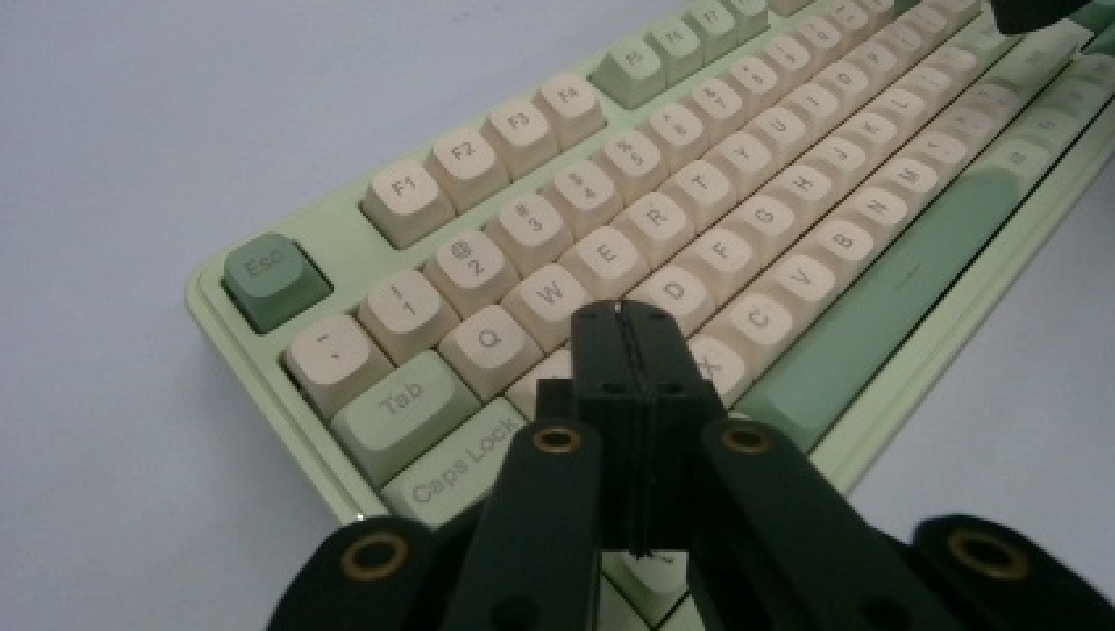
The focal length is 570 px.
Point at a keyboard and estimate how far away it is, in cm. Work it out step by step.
Position in the image: (800, 169)
Opposite edges: (187, 300), (1062, 216)
Apparent size = sqrt((1062 - 187)**2 + (300 - 216)**2) = 879 px
True size ~ 24.7 cm
Distance = focal length * true size / apparent size = 570 * 24.7 / 879 = 16.0 cm
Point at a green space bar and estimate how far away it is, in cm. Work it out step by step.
Position in the image: (813, 379)
Opposite edges: (859, 279), (914, 328)
Apparent size = sqrt((914 - 859)**2 + (328 - 279)**2) = 74 px
True size ~ 1.8 cm
Distance = focal length * true size / apparent size = 570 * 1.8 / 74 = 13.9 cm
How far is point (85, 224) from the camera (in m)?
0.182
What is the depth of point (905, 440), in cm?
15.3
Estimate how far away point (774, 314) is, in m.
0.138
